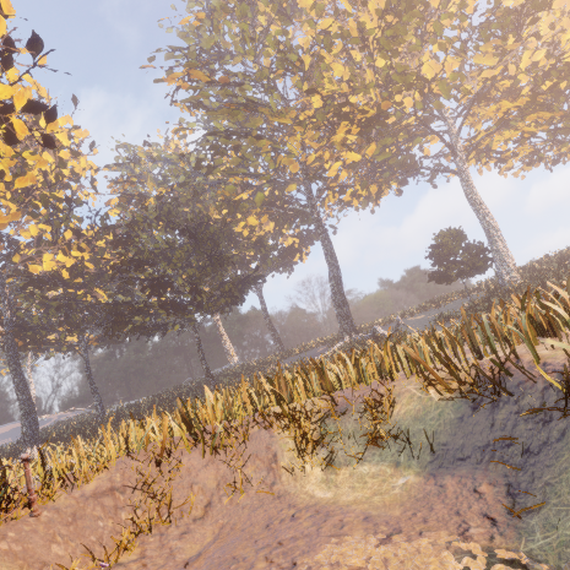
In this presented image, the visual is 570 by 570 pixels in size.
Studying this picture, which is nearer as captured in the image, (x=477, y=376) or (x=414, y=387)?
(x=477, y=376)

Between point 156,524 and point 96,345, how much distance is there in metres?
46.1

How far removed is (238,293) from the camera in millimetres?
34183

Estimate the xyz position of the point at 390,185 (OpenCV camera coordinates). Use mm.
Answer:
(9994, -9465, 40450)

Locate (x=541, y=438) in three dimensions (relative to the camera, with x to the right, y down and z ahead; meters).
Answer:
(3.25, 1.99, 5.26)

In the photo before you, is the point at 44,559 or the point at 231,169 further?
the point at 231,169

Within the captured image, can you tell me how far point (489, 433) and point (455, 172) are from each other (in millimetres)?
32884

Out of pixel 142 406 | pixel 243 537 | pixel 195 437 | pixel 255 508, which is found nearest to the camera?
pixel 243 537

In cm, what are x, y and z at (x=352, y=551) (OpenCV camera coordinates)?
(80, 323, 462)

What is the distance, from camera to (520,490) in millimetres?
4498

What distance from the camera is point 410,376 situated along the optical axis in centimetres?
896

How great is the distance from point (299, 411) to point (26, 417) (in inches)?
1362

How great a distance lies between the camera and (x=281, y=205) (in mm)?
48950

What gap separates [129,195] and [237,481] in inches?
1799

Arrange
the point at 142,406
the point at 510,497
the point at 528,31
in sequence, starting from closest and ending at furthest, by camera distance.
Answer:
the point at 510,497 < the point at 528,31 < the point at 142,406

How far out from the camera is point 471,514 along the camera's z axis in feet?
16.2

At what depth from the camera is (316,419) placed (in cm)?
852

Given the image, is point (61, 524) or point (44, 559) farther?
point (61, 524)

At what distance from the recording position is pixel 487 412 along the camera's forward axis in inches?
247

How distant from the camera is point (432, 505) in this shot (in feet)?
17.7

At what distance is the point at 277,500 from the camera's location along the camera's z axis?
699 cm

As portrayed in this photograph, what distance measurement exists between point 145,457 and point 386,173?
3340 cm

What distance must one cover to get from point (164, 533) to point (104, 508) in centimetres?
123
